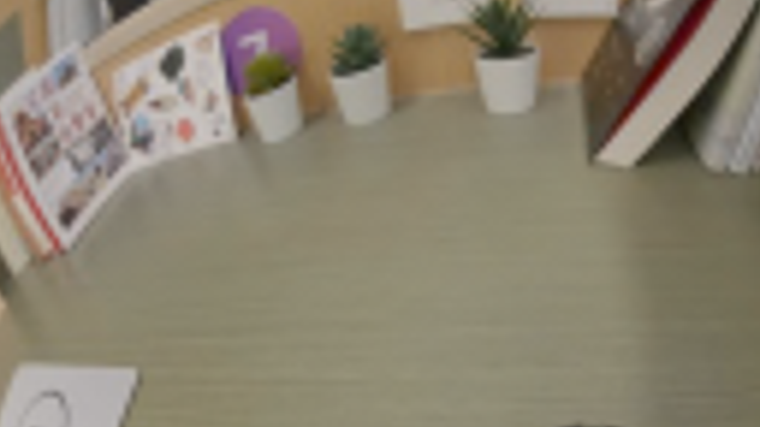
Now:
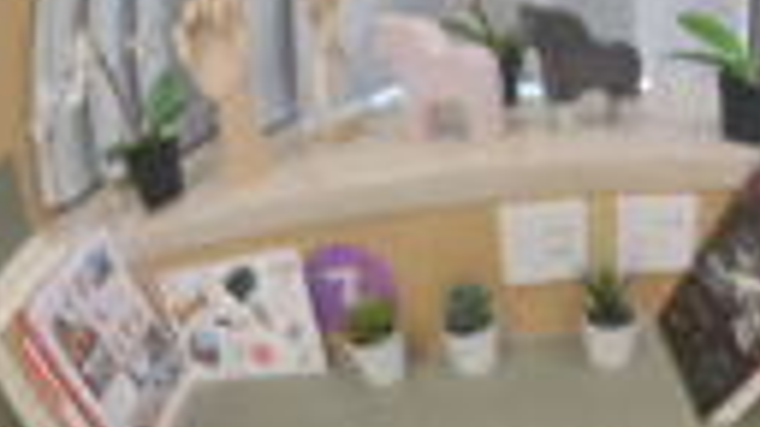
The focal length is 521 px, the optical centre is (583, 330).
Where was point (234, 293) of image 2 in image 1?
[166, 74]
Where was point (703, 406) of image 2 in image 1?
[595, 142]
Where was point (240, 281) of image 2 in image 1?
[171, 62]
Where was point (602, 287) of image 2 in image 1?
[494, 16]
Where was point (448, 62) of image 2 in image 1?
out of view
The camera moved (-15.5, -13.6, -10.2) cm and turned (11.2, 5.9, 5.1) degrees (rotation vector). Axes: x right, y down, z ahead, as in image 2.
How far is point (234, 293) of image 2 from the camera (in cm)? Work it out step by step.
Match in image 1: (166, 74)
Lens distortion: too large to triangulate
Depth ≈ 48.3 cm
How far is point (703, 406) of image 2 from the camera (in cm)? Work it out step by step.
Match in image 1: (595, 142)
Lens distortion: too large to triangulate
Depth ≈ 49.3 cm
